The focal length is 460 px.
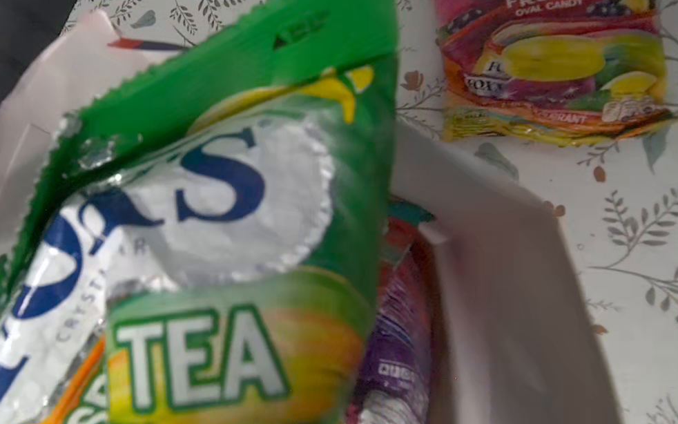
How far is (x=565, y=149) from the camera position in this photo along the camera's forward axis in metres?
0.358

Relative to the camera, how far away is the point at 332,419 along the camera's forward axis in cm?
6.5

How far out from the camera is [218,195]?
62 millimetres

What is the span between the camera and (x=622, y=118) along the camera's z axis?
1.095 ft

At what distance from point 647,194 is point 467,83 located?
12.1 centimetres

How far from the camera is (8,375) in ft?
0.243

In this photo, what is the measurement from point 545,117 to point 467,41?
2.78 inches

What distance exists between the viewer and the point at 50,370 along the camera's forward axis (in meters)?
0.075

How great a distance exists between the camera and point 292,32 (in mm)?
68

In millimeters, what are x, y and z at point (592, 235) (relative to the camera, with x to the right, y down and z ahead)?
(149, 13, 345)

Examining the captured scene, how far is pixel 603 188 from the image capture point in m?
0.349

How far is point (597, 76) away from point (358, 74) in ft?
1.006

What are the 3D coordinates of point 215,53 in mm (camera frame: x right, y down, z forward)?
(-19, -23, 68)

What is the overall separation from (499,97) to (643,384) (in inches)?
6.99

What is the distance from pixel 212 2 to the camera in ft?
1.423

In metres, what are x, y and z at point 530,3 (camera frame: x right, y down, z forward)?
(0.122, -0.133, 0.358)
